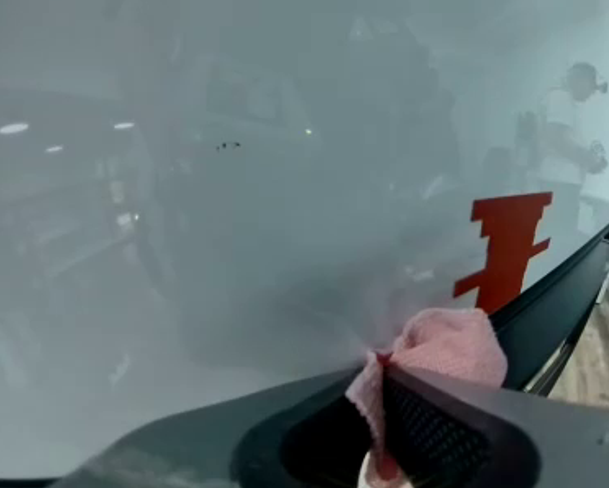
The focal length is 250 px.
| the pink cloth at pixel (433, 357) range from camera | 10.2cm |
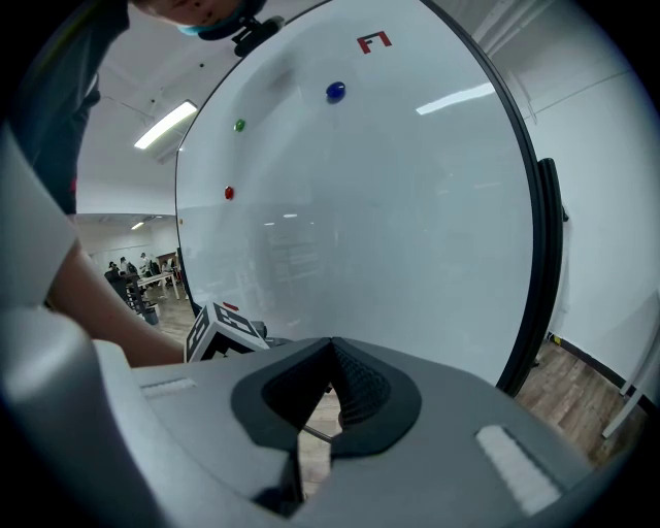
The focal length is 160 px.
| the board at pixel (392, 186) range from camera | 16.6cm |
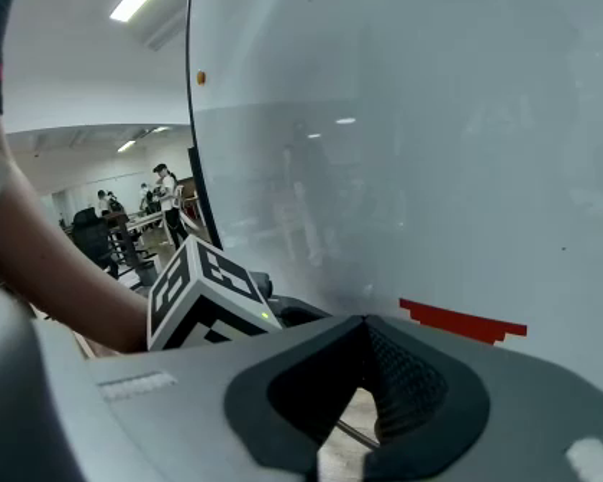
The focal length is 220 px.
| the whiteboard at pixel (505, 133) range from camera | 7.4cm |
